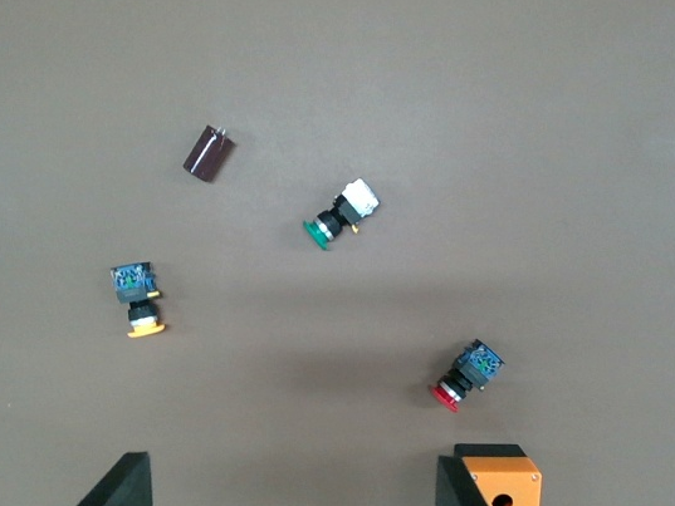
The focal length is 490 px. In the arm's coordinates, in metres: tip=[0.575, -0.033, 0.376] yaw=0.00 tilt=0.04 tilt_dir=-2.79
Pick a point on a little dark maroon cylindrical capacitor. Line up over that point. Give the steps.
Little dark maroon cylindrical capacitor: pixel (210, 150)
Spot straight below the gripper: (329, 299)
Error right in the image ≈ -0.118 m
Error up in the image ≈ 0.160 m
Image right, in the arm's axes = (cos(yaw), sin(yaw)) = (cos(0.00), sin(0.00)) = (1.000, 0.000)
Image up, in the arm's axes = (-sin(yaw), cos(yaw)) = (0.000, 1.000)
Move = error right * image right + error up * image up = -0.118 * (1.000, 0.000) + 0.160 * (0.000, 1.000) = (-0.118, 0.160) m
New position = tip + move = (0.575, -0.033) + (-0.118, 0.160) = (0.457, 0.127) m
Distance to move = sqrt((-0.118)^2 + 0.160^2) = 0.199 m
Lined up to begin with (within 0.02 m)? 0.199 >= 0.02, so no
